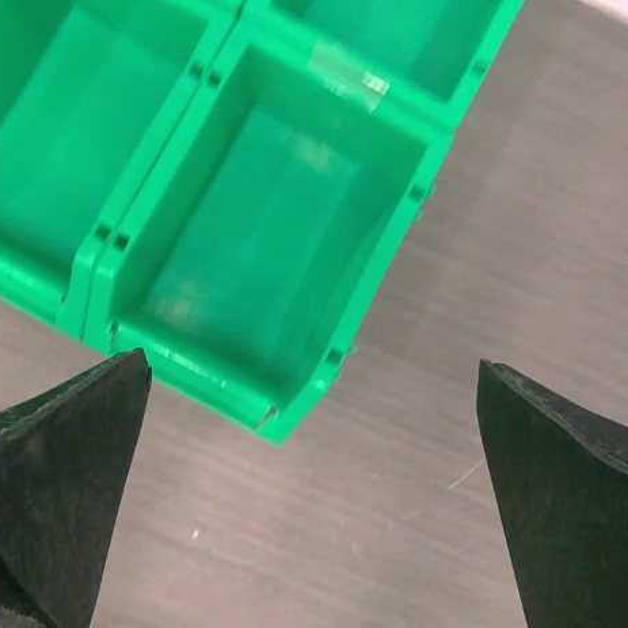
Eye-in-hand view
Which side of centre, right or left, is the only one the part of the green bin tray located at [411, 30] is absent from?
left
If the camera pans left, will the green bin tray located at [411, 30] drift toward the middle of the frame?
no
